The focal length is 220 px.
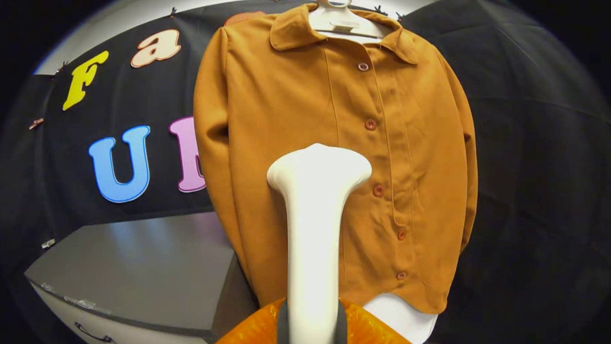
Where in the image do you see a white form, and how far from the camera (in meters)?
(404, 316), 0.291 meters

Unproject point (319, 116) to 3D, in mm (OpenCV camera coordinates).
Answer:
(18, -84, 279)

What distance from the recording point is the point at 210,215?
0.398 metres

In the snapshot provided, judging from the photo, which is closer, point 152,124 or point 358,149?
point 358,149

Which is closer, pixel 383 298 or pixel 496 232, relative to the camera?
pixel 383 298

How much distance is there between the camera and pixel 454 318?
1.748ft

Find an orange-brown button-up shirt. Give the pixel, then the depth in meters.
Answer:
[309, 90], 0.276 meters

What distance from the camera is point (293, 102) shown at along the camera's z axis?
273mm

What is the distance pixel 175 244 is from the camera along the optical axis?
0.276m

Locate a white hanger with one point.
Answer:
(340, 19)

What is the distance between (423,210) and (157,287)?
1.251 ft

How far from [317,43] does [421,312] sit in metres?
0.558

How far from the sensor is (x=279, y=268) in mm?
255

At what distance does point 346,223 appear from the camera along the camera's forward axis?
278 mm

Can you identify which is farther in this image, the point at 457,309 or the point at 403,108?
the point at 457,309

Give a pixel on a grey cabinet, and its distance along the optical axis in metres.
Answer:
(148, 272), 0.196 metres

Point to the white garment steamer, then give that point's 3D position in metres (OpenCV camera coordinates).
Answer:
(315, 239), at (0.006, 0.045, 0.125)

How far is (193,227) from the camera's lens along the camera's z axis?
1.117 feet

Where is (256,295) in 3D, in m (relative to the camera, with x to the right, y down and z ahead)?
(-0.074, 0.201, 0.268)

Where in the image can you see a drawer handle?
[94, 334]

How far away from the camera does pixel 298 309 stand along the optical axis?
0.316 feet

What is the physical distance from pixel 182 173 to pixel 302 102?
26.87 inches

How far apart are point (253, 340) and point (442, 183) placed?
1.145 ft
